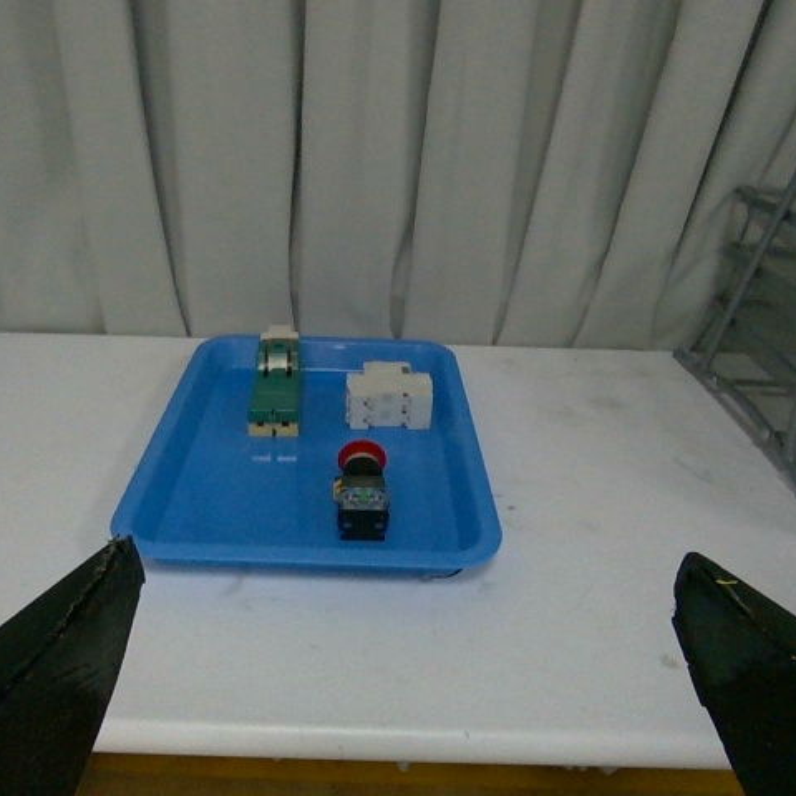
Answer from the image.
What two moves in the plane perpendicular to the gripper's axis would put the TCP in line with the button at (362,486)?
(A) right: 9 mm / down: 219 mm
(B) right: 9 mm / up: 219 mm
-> A
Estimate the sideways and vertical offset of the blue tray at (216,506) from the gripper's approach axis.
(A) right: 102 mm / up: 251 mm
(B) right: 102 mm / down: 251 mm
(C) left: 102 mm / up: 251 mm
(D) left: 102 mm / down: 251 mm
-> D
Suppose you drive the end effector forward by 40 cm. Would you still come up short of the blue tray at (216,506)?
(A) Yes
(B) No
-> B
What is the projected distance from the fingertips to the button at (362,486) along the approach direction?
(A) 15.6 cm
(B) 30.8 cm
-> B
